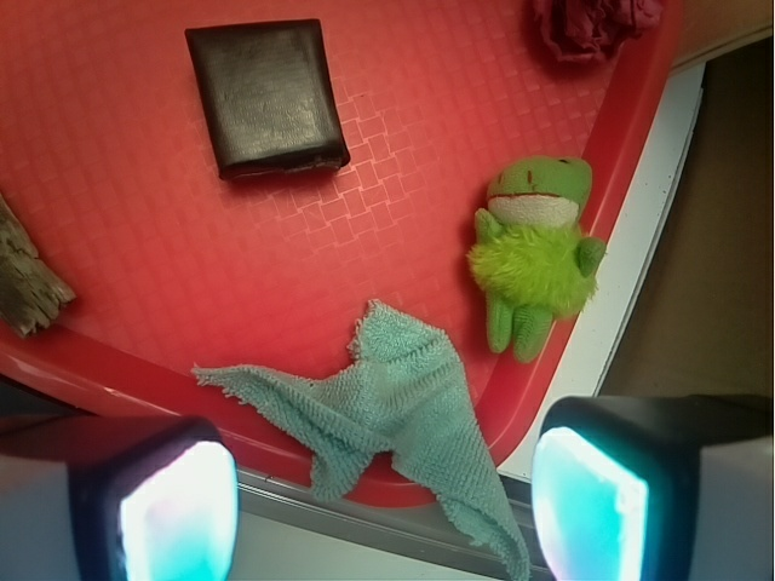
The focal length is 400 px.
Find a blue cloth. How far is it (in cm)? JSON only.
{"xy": [394, 406], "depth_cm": 15.5}
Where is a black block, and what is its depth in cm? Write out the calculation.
Position in the image: (265, 97)
Edge pixels: (251, 23), (284, 171)
Size in the image = sqrt((284 - 251)^2 + (171 - 23)^2) = 152 px
Actual size: about 4.8 cm
Distance = focal length * actual size / size in the image = 400 * 4.8 / 152 = 12.6 cm
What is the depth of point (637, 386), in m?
0.186
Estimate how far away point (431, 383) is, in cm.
15.8
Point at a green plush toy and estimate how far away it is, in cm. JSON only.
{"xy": [538, 248], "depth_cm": 14.8}
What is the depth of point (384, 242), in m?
0.167
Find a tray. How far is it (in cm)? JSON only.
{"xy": [147, 242], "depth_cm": 14.6}
